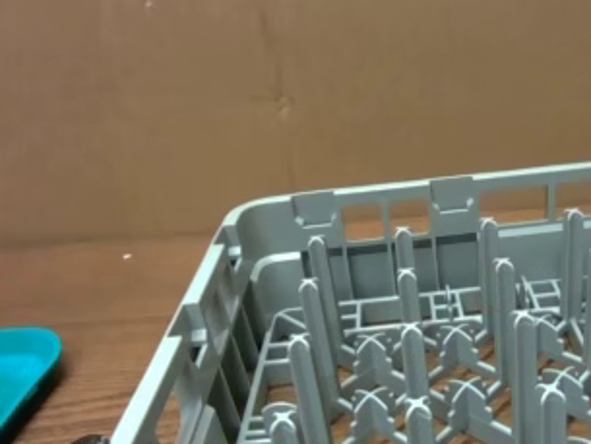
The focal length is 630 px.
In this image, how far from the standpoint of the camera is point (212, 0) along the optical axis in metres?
0.57

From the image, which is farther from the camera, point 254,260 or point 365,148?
point 365,148

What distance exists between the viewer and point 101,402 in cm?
43.8

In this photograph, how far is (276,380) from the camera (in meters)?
0.41

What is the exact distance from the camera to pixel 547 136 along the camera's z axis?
0.56m

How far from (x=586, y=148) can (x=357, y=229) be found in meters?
0.26

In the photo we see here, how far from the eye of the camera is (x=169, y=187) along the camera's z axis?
26.02 inches

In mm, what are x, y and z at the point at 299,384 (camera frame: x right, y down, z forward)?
(3, 81, 316)

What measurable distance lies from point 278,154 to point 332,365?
0.945 feet

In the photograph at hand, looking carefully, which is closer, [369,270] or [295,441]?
[295,441]

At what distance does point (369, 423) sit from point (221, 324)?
100 mm

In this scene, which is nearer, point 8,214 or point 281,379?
point 281,379

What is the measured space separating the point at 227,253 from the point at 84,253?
1.098 feet

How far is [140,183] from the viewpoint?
66.5 centimetres

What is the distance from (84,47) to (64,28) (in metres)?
0.02

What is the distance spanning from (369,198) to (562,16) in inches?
10.17

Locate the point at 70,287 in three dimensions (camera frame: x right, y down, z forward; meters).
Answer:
(-0.198, 0.060, 0.613)

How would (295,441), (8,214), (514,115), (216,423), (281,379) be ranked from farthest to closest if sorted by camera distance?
1. (8,214)
2. (514,115)
3. (281,379)
4. (216,423)
5. (295,441)

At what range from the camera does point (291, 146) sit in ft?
2.02

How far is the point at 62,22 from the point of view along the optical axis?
23.93 inches

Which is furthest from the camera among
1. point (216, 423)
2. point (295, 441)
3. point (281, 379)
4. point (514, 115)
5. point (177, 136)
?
point (177, 136)

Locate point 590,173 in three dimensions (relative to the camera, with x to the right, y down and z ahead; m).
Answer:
(0.195, -0.033, 0.391)

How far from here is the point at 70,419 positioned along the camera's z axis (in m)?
0.43
